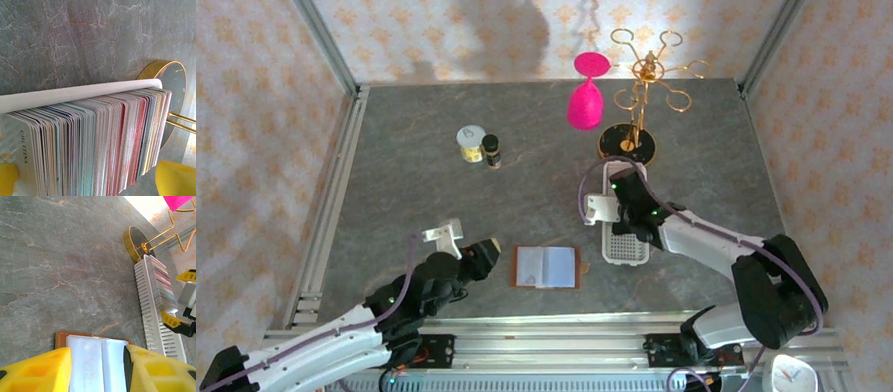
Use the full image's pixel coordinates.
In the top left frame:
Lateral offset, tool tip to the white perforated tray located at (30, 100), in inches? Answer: left by 1.0
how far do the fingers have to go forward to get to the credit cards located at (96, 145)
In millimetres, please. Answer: 13
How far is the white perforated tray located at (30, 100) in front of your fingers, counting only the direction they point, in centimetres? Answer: 0.6
